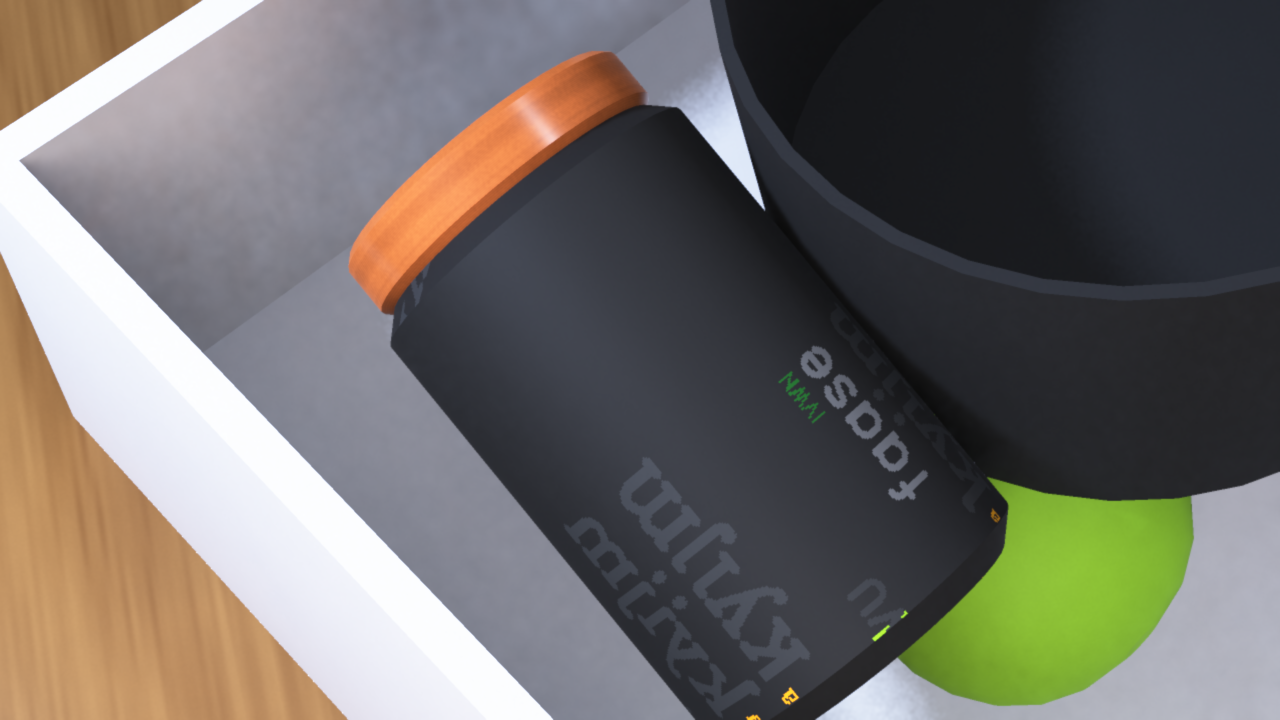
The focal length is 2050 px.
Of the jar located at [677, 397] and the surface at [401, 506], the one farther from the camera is the surface at [401, 506].
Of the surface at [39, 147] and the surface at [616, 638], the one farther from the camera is the surface at [616, 638].
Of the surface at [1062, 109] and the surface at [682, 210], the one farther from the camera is the surface at [1062, 109].
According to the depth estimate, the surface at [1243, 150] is 19.1 inches from the camera.
